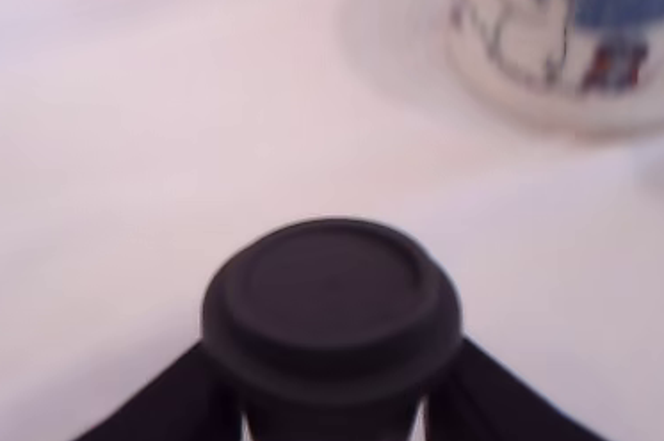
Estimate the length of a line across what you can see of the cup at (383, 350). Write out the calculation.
True span ≈ 2.8 cm
Edge pixels: (244, 411), (459, 317)
Span in the image = √((459 − 244)² + (411 − 317)²) = 235 px
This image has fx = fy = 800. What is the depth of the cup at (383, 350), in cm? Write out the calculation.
Distance = focal length × true span / span in the image = 800 × 2.8 / 235 = 9.5 cm
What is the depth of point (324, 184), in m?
0.181
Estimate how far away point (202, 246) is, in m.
0.168
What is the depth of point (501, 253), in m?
0.169
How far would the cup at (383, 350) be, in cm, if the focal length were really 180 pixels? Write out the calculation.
Distance = focal length × true span / span in the image = 180 × 2.8 / 235 = 2.1 cm
